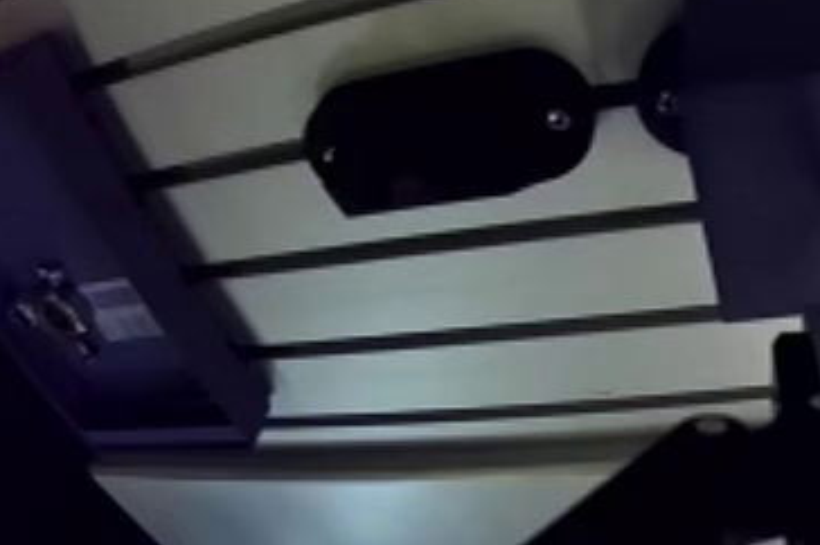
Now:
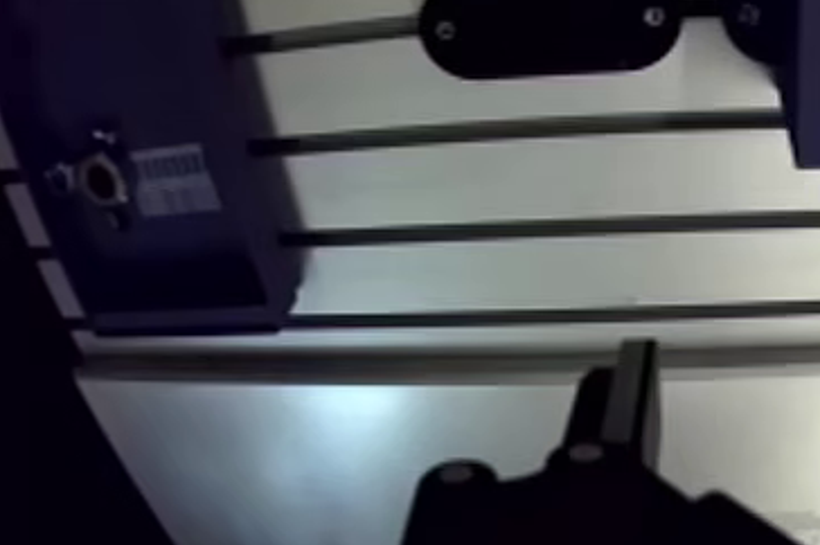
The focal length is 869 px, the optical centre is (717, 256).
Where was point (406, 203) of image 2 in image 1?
[352, 317]
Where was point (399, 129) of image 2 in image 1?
[327, 245]
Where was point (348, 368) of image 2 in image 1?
[337, 462]
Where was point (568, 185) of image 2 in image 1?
[514, 291]
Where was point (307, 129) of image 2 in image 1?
[232, 255]
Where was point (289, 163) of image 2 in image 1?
[227, 285]
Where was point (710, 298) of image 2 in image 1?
[694, 386]
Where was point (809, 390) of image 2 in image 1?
out of view
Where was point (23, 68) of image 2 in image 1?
out of view
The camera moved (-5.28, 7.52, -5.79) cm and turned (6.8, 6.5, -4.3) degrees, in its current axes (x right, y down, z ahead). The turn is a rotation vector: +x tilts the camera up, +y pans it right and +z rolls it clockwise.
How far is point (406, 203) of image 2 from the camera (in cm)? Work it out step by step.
Match in image 1: (352, 317)
Lens distortion: too large to triangulate
Estimated depth ~ 37.3 cm
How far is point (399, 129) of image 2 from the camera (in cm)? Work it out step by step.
Match in image 1: (327, 245)
Lens distortion: too large to triangulate
Estimated depth ~ 35.9 cm
